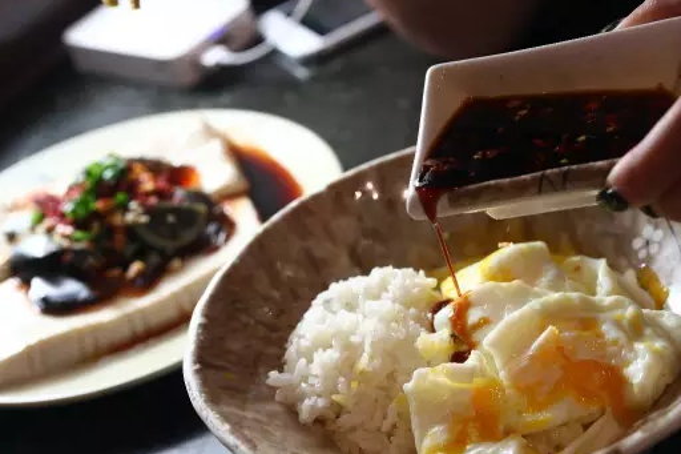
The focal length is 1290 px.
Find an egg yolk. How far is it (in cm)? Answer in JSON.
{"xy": [571, 377], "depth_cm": 41.8}
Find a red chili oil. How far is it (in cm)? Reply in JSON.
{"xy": [534, 139], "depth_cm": 43.6}
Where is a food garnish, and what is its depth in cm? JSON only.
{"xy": [115, 232], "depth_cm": 62.3}
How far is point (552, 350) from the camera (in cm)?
42.1
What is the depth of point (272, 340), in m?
0.48
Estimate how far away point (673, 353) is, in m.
0.42
